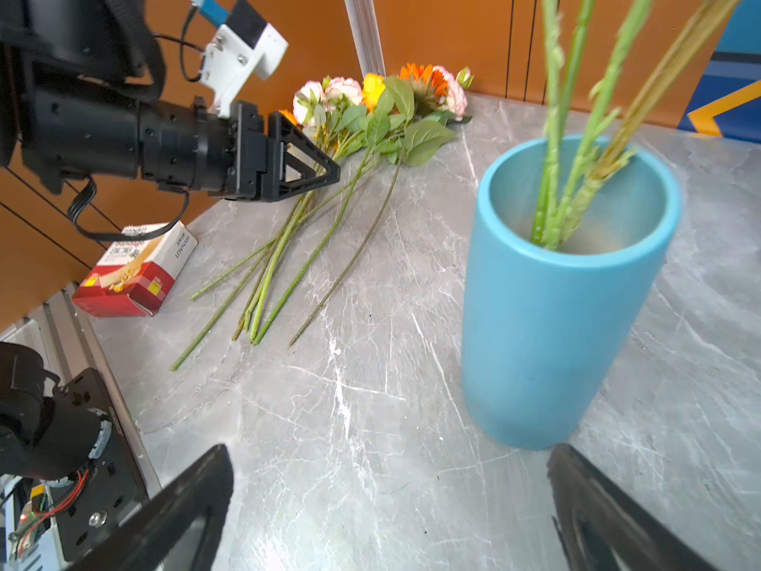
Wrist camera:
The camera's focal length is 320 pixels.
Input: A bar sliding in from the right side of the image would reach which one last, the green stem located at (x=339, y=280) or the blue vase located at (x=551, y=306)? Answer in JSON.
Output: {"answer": "the green stem"}
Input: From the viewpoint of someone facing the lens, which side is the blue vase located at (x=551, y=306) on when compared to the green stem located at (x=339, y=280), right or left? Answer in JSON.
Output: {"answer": "left"}
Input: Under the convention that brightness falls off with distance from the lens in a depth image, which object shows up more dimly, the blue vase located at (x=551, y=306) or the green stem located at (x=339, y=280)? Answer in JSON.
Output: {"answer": "the green stem"}
